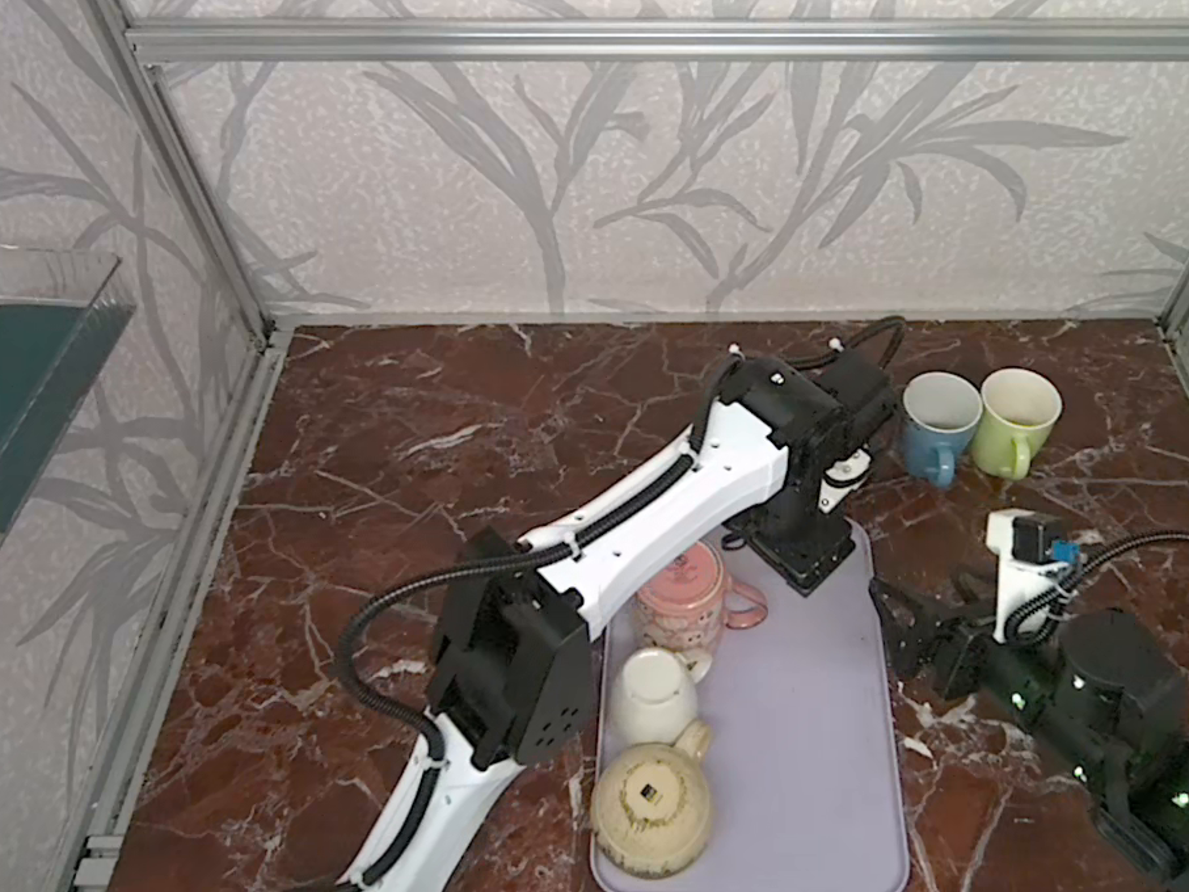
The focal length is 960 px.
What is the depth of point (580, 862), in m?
0.825
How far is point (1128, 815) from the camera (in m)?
0.595
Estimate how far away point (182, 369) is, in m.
1.117
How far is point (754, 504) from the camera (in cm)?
65.1
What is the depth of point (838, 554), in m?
0.799
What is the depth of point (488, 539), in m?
0.568
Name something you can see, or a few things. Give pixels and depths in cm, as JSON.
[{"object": "blue mug", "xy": [943, 405], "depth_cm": 102.7}, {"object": "white mug", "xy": [654, 701], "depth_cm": 81.8}, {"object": "beige stoneware mug", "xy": [653, 803], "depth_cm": 77.0}]
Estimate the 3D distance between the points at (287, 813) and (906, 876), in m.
0.539
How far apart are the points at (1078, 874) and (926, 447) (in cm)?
41.5
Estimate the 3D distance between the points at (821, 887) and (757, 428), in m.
0.438
